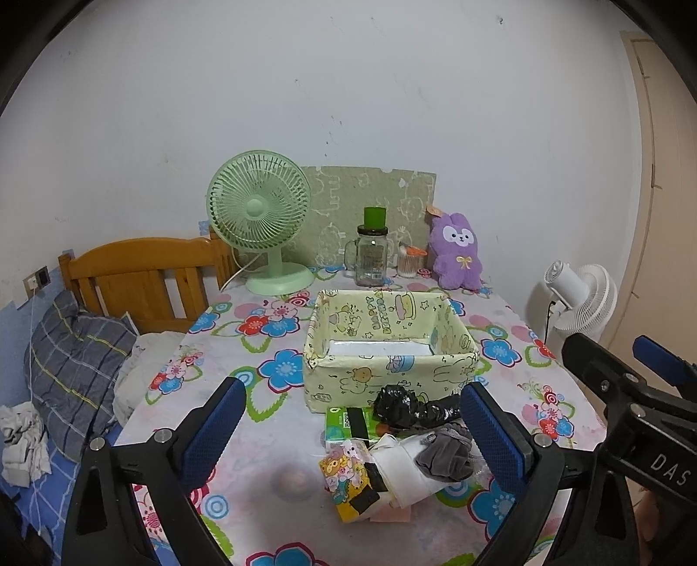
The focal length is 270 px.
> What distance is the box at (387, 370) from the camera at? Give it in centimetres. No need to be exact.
27 cm
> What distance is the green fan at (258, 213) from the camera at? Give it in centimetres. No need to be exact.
47 cm
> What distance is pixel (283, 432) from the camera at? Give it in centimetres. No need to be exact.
29 cm
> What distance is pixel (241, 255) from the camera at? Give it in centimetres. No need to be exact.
74 cm
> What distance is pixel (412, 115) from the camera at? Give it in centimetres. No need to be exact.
57 cm
